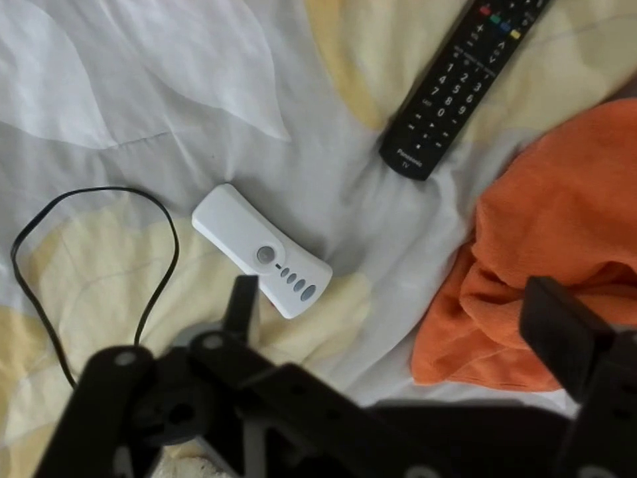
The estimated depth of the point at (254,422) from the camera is 9.3cm.
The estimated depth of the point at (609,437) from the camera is 7.9cm.
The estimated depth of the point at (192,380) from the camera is 11.0cm.
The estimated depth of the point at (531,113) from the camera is 42.6cm.
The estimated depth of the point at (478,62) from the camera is 39.5cm.
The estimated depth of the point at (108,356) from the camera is 10.4cm.
